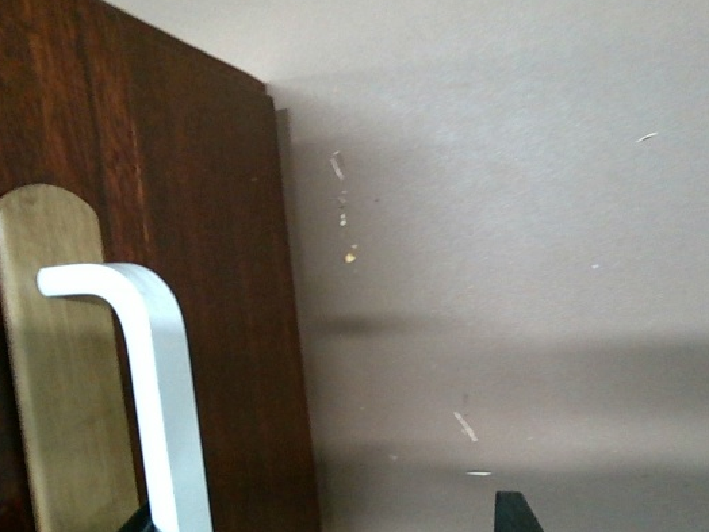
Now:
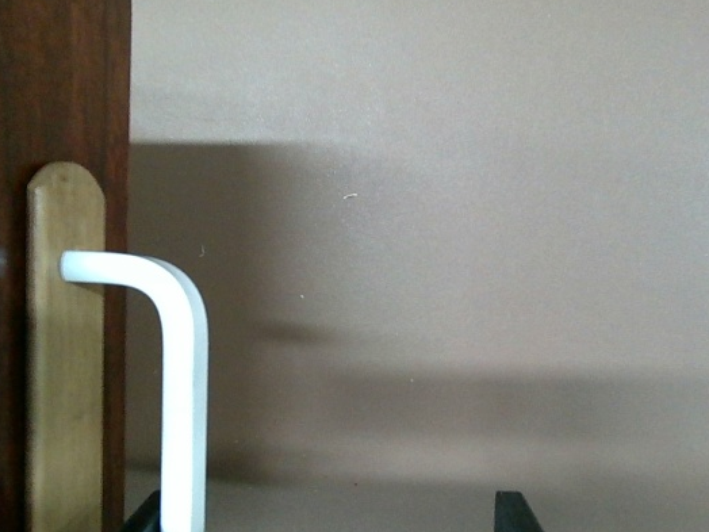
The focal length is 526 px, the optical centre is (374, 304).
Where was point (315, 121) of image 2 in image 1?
[597, 51]
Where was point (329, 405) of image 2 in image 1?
[647, 390]
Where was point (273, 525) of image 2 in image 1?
out of view
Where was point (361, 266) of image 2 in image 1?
[677, 217]
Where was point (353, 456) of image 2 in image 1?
[686, 451]
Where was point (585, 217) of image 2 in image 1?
out of view
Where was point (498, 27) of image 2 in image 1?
out of view
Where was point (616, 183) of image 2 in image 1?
out of view
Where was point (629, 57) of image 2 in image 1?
out of view
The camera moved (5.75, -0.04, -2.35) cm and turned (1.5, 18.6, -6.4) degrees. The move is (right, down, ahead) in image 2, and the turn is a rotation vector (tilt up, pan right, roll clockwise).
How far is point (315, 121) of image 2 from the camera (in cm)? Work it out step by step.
Match in image 1: (597, 51)
Lens distortion: small
With the camera's turn undone = (597, 51) rotated by (-1.5, -18.6, 6.4) degrees = (436, 103)
Shift in x = 436 - 315 = 121 px
Pixels from centre = 436 - 374 = 62 px
Depth = (focal length × move right - pixels from centre × move ahead) / shift = (526 × 5.75 - 62 × (-2.35)) / 121 = (3024.5 - (-145.7)) / 121 = 3170.2 / 121 = 26.2 cm
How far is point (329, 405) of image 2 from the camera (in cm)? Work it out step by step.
Match in image 1: (647, 390)
Lens distortion: small
With the camera's turn undone = (647, 390) rotated by (-1.5, -18.6, 6.4) degrees = (446, 413)
Shift in x = 446 - 329 = 117 px
Pixels from centre = 446 - 374 = 72 px
Depth = (focal length × move right - pixels from centre × move ahead) / shift = (526 × 5.75 - 72 × (-2.35)) / 117 = (3024.5 - (-169.2)) / 117 = 3193.7 / 117 = 27.3 cm
